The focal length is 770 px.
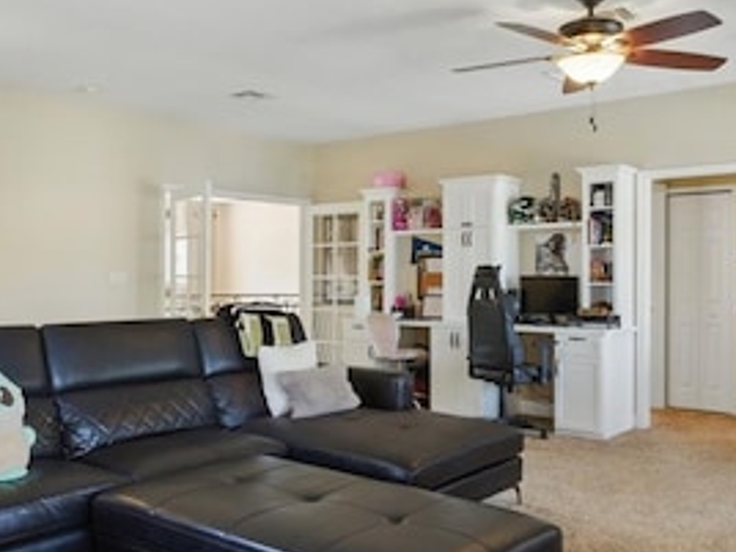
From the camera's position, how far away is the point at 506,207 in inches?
251

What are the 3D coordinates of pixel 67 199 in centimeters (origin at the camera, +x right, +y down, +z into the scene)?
(-227, -58, 595)

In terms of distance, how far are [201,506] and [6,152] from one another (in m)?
4.01

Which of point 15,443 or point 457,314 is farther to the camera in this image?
point 457,314

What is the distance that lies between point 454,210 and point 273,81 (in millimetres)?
1950

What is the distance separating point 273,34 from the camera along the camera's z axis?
14.4 ft

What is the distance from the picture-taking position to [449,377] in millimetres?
6480

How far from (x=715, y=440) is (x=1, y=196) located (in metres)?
5.41

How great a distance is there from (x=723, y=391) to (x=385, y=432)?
14.4 ft

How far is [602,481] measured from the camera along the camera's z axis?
441 cm

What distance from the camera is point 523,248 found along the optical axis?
654 cm

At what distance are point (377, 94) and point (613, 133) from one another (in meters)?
1.87

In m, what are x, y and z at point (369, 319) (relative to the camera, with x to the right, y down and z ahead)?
(0.03, 0.39, 6.72)

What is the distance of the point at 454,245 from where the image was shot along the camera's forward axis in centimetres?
653

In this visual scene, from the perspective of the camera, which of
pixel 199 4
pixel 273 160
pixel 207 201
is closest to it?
pixel 199 4

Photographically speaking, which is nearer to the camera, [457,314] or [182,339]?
[182,339]

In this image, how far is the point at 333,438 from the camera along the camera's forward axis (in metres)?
3.57

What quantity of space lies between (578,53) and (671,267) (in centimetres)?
412

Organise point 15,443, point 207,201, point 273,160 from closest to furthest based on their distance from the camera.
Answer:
point 15,443, point 207,201, point 273,160

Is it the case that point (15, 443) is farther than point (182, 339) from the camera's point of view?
No

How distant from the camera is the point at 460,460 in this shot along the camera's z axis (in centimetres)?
344

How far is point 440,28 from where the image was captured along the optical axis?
4.27 m

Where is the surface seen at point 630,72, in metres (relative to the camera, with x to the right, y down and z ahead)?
(1.77, -1.36, 5.12)
